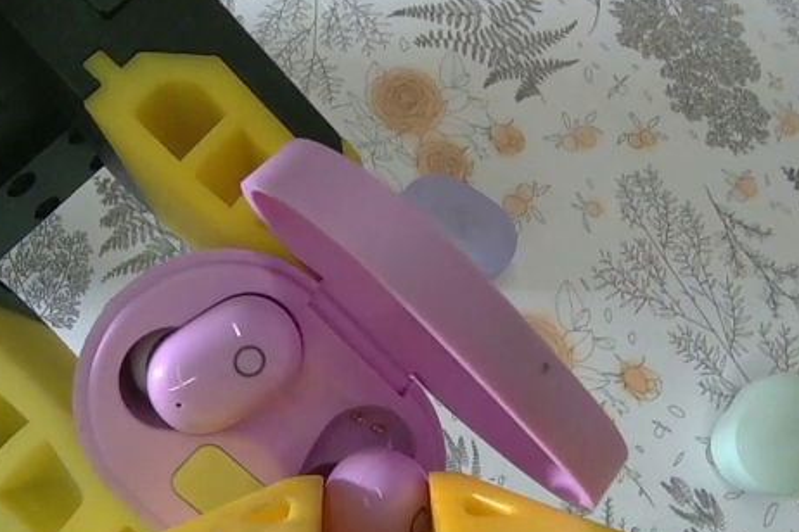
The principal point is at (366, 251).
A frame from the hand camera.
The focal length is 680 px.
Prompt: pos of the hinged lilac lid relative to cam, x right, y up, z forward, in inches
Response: (0.3, -0.3, 2.7)

